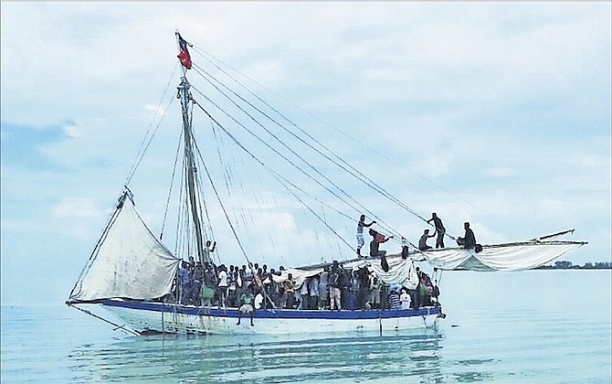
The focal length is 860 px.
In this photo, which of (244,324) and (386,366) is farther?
(244,324)

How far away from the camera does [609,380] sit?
24.0 m

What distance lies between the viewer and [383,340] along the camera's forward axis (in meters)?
33.3

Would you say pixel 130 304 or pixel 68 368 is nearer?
pixel 68 368

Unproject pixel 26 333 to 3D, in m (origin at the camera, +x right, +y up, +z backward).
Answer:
(-14.07, -7.12, -43.62)

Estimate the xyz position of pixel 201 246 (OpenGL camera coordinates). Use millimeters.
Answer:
(-4277, -2223, -35375)

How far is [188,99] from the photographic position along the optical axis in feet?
119

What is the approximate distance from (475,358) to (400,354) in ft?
8.44

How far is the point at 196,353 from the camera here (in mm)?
29359

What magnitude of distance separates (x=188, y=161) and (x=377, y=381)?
15.4 m

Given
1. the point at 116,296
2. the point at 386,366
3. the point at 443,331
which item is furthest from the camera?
the point at 443,331

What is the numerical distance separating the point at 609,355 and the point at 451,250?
21.8 ft

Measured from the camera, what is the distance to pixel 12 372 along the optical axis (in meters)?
27.6

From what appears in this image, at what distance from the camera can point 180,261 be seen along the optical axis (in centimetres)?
3306

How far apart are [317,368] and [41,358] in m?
11.3

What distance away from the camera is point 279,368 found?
2578 cm

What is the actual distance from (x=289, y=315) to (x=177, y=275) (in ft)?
15.0

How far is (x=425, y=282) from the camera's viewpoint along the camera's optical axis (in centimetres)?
3741

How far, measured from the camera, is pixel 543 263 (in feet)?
97.4

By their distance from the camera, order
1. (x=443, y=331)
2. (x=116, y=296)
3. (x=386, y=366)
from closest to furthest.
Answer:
(x=386, y=366), (x=116, y=296), (x=443, y=331)

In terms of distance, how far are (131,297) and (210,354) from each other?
5068 mm

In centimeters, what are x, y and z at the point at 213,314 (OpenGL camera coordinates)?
(-357, -470, -3331)

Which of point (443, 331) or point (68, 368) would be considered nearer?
point (68, 368)
